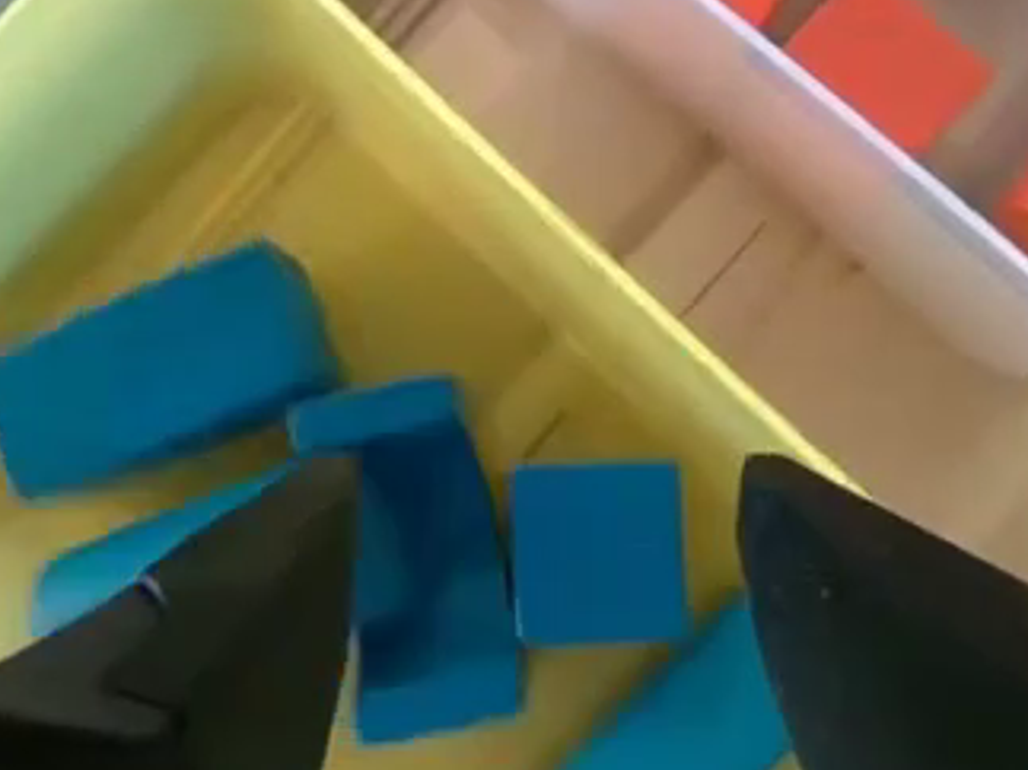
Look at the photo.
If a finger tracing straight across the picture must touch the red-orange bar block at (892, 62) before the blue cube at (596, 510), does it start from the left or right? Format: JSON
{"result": "right"}
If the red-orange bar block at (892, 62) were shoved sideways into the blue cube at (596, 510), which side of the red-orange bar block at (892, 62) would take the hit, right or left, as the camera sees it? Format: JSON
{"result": "left"}
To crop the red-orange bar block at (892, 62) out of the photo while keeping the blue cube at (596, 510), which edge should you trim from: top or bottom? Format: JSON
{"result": "top"}
